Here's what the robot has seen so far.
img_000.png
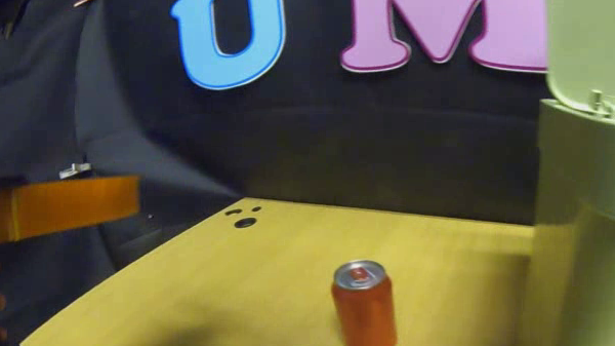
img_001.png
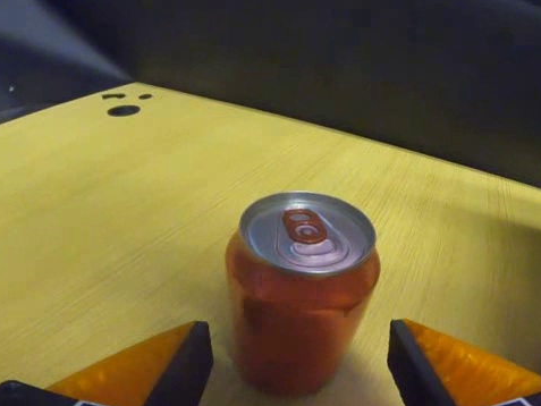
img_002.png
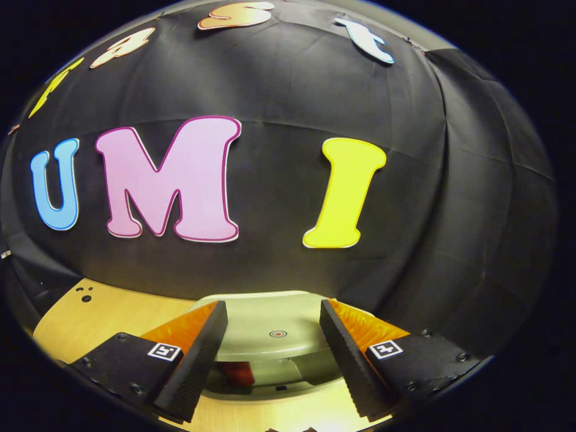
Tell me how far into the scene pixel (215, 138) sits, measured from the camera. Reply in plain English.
334 mm or so.

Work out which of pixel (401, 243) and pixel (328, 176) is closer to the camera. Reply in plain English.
Pixel (328, 176) is nearer.

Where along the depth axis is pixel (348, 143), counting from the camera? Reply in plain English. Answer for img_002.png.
Depth: 376 mm.

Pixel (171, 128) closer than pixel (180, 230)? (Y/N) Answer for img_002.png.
Y

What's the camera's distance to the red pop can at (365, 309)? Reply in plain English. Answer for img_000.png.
300 mm.

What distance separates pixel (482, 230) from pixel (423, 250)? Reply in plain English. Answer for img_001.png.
Roughly 84 mm.

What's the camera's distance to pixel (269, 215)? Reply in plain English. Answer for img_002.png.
It's about 424 mm away.

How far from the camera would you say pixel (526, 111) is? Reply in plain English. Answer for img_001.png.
337 mm.

